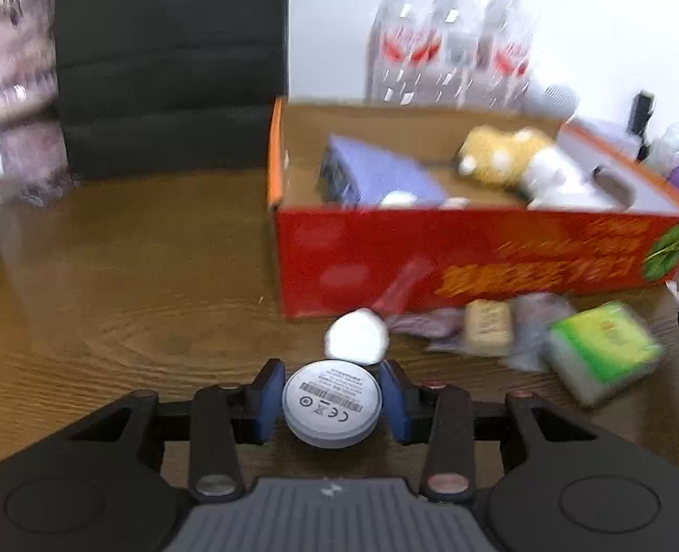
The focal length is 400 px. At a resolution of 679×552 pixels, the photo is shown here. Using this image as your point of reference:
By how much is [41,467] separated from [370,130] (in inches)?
15.19

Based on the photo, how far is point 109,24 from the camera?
0.948 feet

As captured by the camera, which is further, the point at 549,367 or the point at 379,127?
the point at 379,127

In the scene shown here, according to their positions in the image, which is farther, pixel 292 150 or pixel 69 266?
pixel 292 150

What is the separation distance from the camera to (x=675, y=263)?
0.24 meters

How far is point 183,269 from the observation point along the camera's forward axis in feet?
0.84

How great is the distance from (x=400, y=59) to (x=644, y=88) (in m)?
0.47

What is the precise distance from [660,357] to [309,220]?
243mm

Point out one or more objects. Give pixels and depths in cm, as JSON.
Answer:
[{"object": "small tan packet", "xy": [487, 326], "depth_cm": 20.7}, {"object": "green pack", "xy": [602, 349], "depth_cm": 17.9}, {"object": "round white disc", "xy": [329, 405], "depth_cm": 13.3}, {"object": "yellow-and-white plush toy", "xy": [512, 156], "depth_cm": 34.6}, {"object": "purple pouch", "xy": [379, 172], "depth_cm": 33.8}, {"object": "red cardboard box", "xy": [443, 254], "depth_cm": 20.2}]

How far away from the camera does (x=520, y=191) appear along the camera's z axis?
36.6cm

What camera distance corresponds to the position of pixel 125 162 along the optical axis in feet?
1.22

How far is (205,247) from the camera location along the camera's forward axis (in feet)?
0.91

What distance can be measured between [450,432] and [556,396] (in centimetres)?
13.9

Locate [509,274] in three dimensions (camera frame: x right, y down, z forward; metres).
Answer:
(0.100, -0.001, 0.219)

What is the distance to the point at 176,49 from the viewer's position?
1.040 ft

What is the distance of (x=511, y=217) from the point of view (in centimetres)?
19.2

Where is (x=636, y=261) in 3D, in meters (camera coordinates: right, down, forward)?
(0.218, -0.010, 0.233)

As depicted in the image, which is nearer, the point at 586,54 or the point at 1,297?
the point at 1,297
